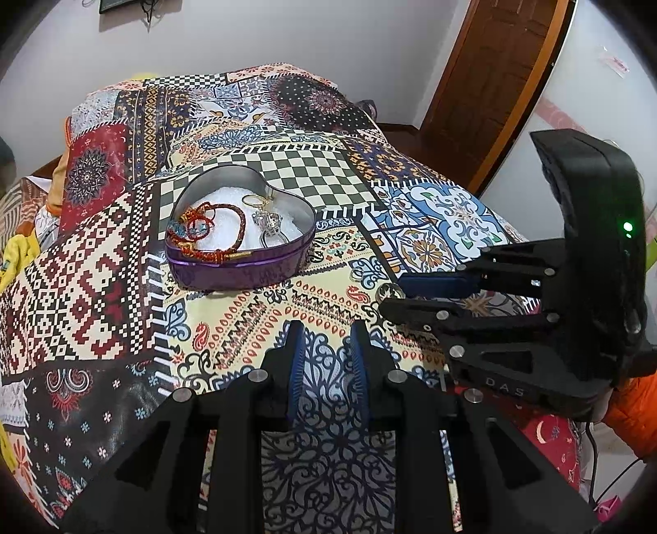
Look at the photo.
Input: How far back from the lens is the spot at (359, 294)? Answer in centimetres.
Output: 17.0 cm
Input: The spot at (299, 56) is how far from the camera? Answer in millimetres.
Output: 1041 mm
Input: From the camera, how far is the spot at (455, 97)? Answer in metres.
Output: 1.408 m
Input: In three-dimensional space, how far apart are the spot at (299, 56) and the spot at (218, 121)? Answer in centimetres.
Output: 111.8 cm
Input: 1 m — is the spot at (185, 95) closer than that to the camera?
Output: yep
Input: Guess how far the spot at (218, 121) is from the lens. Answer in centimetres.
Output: 37.1 cm
